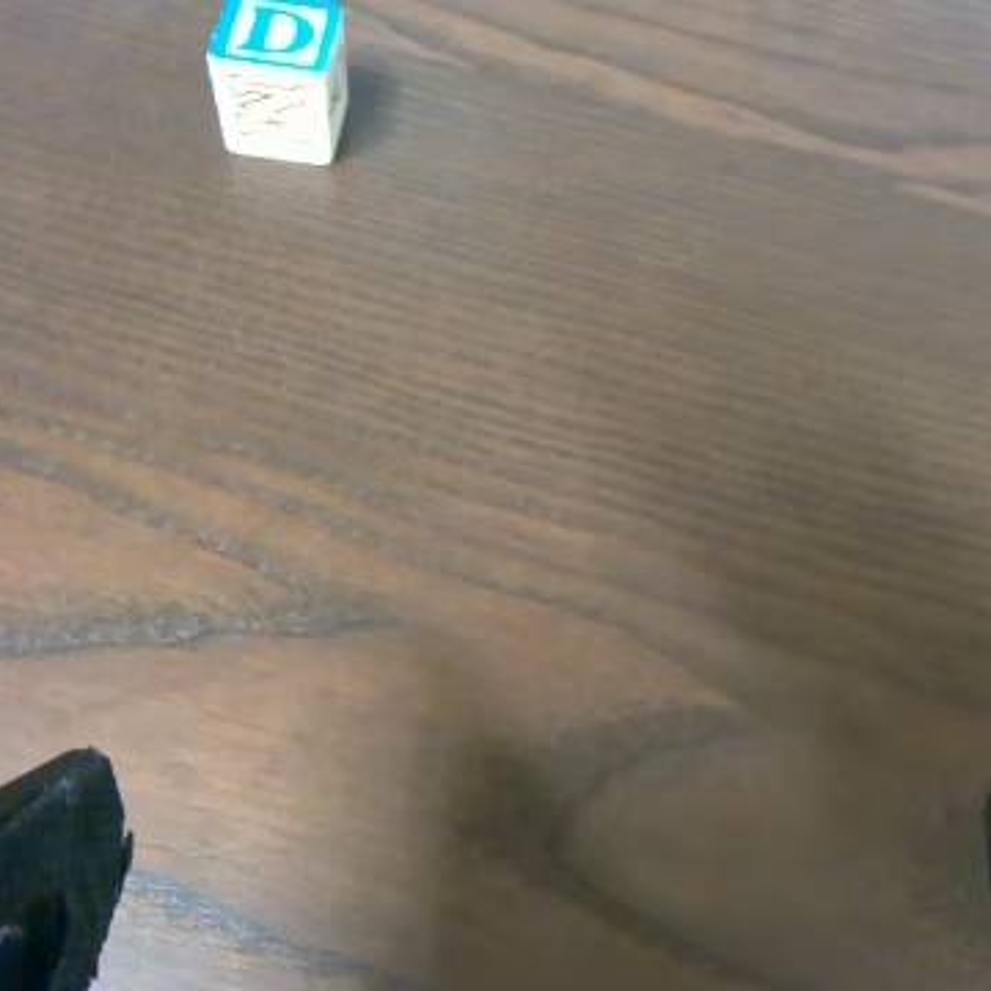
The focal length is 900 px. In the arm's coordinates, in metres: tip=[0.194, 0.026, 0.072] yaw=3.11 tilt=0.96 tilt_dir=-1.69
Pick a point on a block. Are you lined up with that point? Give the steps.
Block: pixel (279, 50)
Spot straight below the gripper: (485, 902)
Offset right in the image ≈ -0.062 m
Offset up in the image ≈ 0.190 m
Image right, in the arm's axes = (cos(yaw), sin(yaw)) = (cos(3.11), sin(3.11)) = (-1.000, 0.032)
Image up, in the arm's axes = (-sin(yaw), cos(yaw)) = (-0.032, -1.000)
Move = offset right × image right + offset up × image up = -0.062 × (-1.000, 0.032) + 0.190 × (-0.032, -1.000) = (0.056, -0.192) m
Goal = tip + move = (0.194, 0.026) + (0.056, -0.192) = (0.250, -0.166) m
Distance to move = √(0.056² + (-0.192)²) = 0.200 m
Lined up (within 0.02 m)? 0.200 ≥ 0.02, so no
